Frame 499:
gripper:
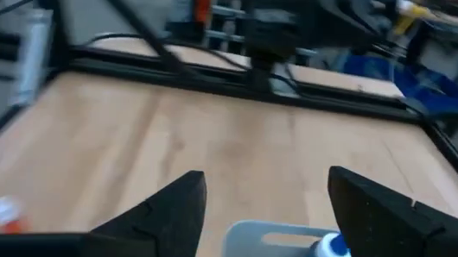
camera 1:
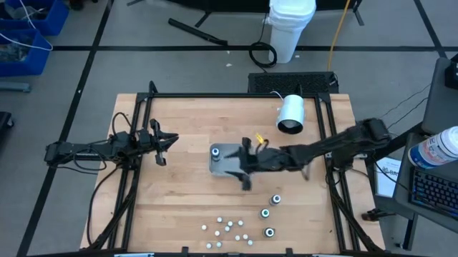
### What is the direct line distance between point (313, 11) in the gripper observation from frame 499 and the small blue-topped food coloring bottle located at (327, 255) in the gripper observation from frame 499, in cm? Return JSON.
{"answer_cm": 23.2}

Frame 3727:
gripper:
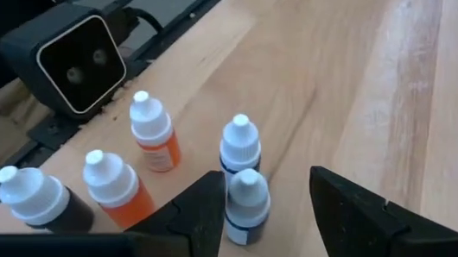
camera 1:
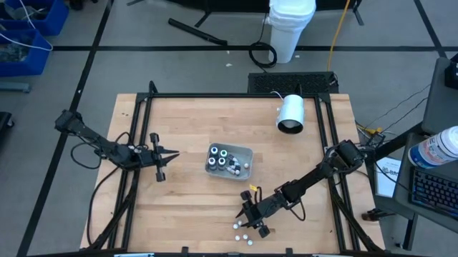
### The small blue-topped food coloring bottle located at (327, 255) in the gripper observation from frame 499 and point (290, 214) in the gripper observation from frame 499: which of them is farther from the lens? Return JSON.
{"answer": "point (290, 214) in the gripper observation from frame 499"}

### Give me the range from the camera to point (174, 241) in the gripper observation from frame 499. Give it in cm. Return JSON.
{"answer_cm": 7.1}

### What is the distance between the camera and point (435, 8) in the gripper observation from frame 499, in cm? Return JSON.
{"answer_cm": 193.7}

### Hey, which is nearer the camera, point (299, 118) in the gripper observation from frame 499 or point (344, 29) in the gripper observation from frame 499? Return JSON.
{"answer": "point (344, 29) in the gripper observation from frame 499"}

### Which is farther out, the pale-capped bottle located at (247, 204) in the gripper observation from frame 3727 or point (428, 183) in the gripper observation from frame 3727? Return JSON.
{"answer": "point (428, 183) in the gripper observation from frame 3727"}

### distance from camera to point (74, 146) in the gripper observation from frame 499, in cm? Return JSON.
{"answer_cm": 38.7}

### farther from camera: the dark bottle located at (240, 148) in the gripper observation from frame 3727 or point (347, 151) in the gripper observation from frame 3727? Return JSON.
{"answer": "point (347, 151) in the gripper observation from frame 3727"}

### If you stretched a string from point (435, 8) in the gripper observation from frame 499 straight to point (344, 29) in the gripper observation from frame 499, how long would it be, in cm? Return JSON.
{"answer_cm": 228.6}

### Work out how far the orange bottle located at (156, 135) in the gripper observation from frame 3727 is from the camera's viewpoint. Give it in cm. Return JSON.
{"answer_cm": 12.6}

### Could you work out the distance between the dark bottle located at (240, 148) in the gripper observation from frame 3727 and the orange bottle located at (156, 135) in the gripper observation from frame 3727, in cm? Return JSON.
{"answer_cm": 4.0}

